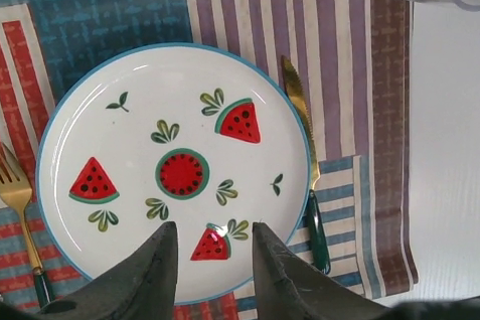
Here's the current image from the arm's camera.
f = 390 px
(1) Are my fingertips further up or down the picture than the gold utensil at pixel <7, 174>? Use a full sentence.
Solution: In the picture, the fingertips appear further down.
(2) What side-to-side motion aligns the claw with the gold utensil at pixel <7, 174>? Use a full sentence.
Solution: The left-right offset of the gold utensil at pixel <7, 174> with respect to the end effector is 6.0 inches left.
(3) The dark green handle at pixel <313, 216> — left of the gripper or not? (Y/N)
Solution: N
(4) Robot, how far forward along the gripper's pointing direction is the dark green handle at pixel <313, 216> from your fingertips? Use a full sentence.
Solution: Counting only the direction the gripper points, the dark green handle at pixel <313, 216> is ahead of the jaw tips by 4.5 inches.
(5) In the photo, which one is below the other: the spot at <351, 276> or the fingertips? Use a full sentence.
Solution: In the photo, the spot at <351, 276> is below the fingertips.
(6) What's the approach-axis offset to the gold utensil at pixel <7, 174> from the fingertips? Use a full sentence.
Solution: The along-axis distance from the fingertips to the gold utensil at pixel <7, 174> works out to 4.2 inches.
